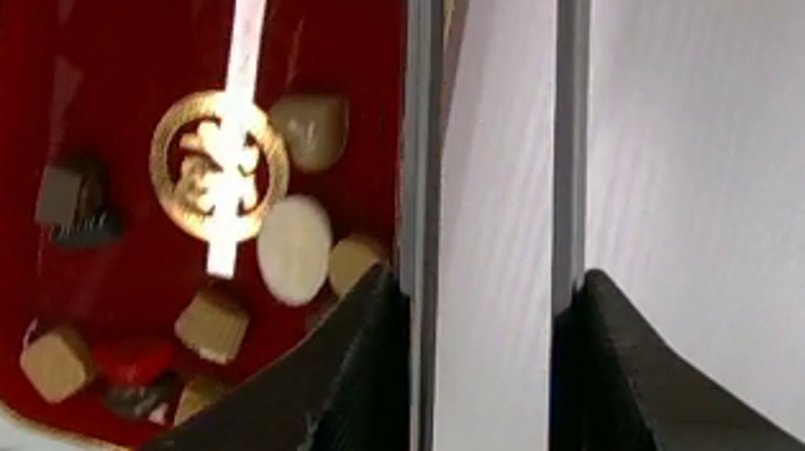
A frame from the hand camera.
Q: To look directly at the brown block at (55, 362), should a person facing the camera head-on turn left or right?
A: Right.
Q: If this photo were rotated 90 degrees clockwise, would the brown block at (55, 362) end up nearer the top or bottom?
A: Top.
